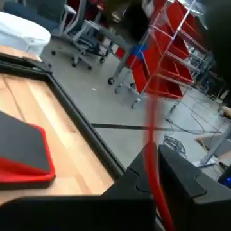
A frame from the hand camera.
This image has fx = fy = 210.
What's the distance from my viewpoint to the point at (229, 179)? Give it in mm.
Around 2024 mm.
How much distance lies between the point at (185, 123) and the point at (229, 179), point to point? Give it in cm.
161.9 cm
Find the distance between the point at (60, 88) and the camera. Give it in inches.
Roughly 20.7 in.
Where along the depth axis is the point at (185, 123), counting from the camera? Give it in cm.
Close to 355.6 cm.
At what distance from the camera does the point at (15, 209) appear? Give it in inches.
The point at (15, 209) sits about 1.4 in away.
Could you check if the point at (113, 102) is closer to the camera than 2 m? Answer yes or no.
no
